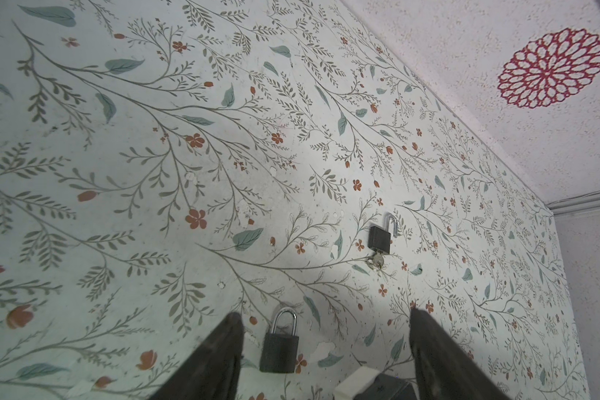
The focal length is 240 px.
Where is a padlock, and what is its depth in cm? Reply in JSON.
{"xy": [278, 356], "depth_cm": 22.4}
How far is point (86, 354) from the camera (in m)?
0.169
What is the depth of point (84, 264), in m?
0.182
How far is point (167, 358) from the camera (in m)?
0.191
